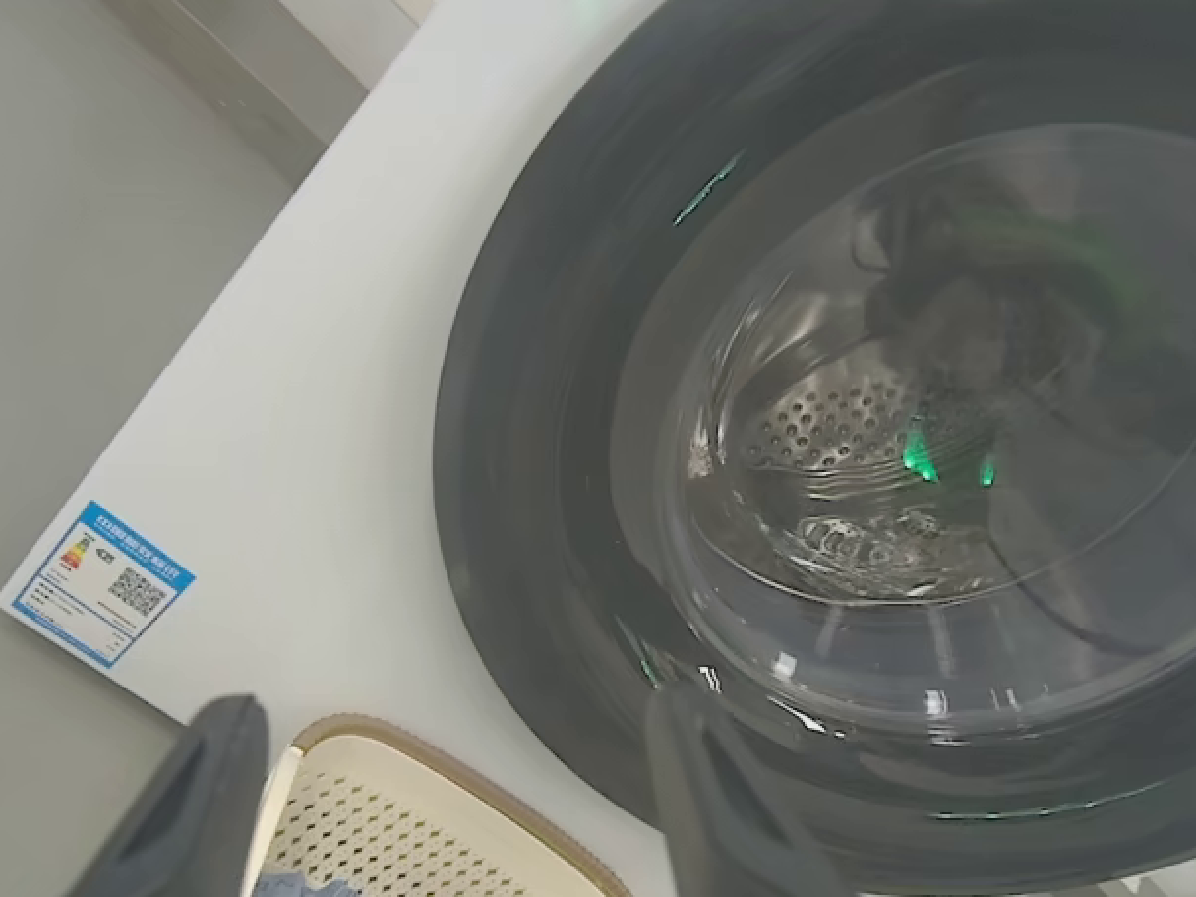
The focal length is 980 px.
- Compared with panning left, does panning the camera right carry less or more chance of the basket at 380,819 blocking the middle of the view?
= less
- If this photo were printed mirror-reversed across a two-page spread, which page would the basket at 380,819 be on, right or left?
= right
